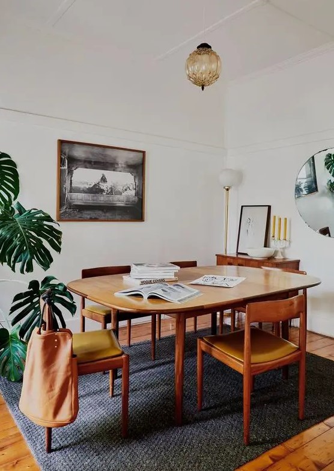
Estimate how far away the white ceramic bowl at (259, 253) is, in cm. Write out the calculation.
Opposite edges: (246, 252), (274, 252)
Actual span ~ 31.1 cm
Span in pixels = 274 - 246 = 28 px
Focal length ~ 360 px
Depth = focal length * actual span / span in pixels = 360 * 31.1 / 28 = 399.9 cm
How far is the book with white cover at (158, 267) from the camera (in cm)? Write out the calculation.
Opposite edges: (130, 267), (179, 267)
Actual span ~ 33.4 cm
Span in pixels = 179 - 130 = 49 px
Depth = focal length * actual span / span in pixels = 360 * 33.4 / 49 = 245.4 cm
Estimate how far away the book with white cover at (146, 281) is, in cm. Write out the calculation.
Opposite edges: (122, 278), (176, 281)
Actual span ~ 34.8 cm
Span in pixels = sqrt((176 - 122)**2 + (281 - 278)**2) = 54 px
Depth = focal length * actual span / span in pixels = 360 * 34.8 / 54 = 232.0 cm
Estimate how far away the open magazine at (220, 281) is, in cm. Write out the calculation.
Opposite edges: (189, 284), (245, 278)
Actual span ~ 37.6 cm
Span in pixels = sqrt((245 - 189)**2 + (284 - 278)**2) = 56 px
Depth = focal length * actual span / span in pixels = 360 * 37.6 / 56 = 241.7 cm
